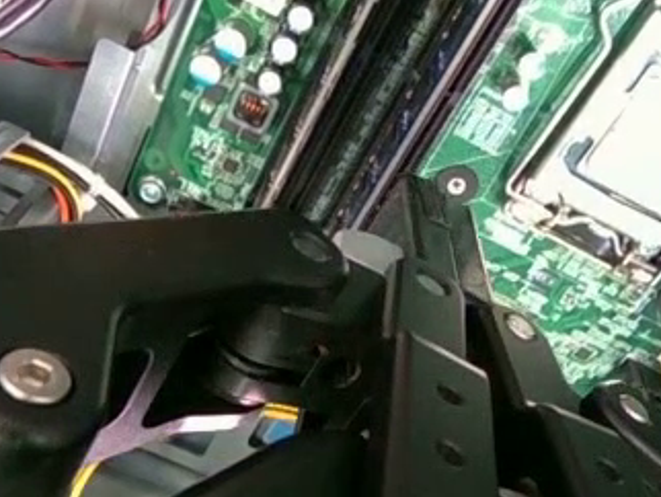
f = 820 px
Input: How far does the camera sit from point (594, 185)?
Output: 21.3 cm
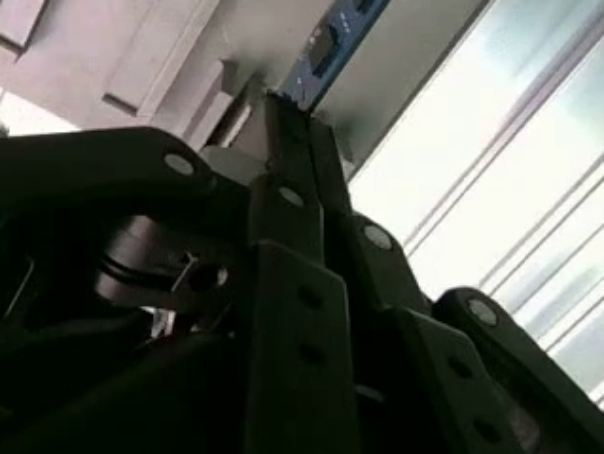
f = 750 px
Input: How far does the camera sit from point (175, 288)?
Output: 11.2 cm
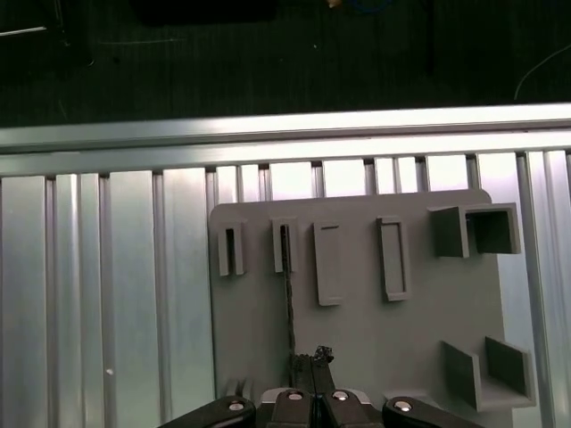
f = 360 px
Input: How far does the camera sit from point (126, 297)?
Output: 25.5 cm
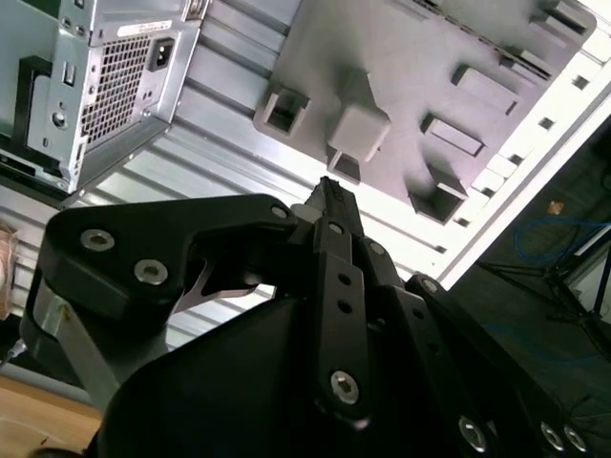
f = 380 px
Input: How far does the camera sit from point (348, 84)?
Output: 32.3 cm
